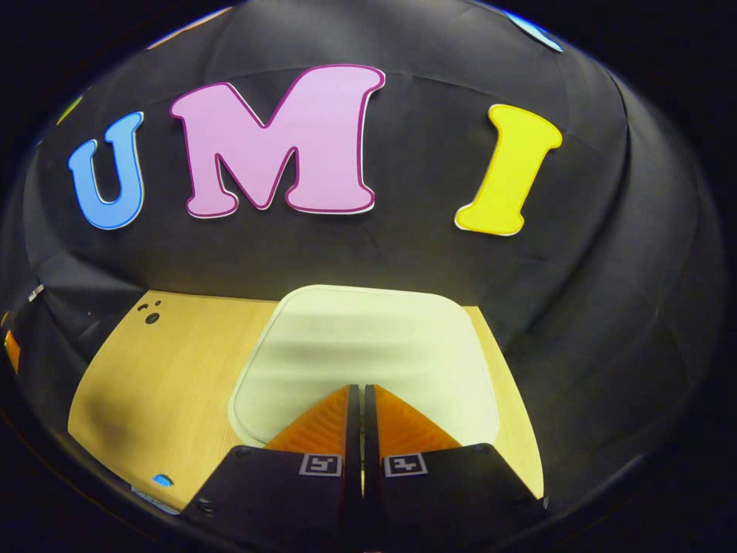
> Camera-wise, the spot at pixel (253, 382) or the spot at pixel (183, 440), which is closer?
the spot at pixel (253, 382)
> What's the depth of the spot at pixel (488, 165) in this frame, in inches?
13.5 in
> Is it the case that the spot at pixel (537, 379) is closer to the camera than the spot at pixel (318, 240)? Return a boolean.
false
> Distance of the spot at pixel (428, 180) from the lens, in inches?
14.5 in
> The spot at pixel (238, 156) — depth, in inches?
12.1 in
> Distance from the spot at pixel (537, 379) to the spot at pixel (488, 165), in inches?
26.0 in
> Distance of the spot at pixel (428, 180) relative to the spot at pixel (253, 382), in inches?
15.2 in
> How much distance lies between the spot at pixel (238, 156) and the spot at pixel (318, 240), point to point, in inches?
9.1 in
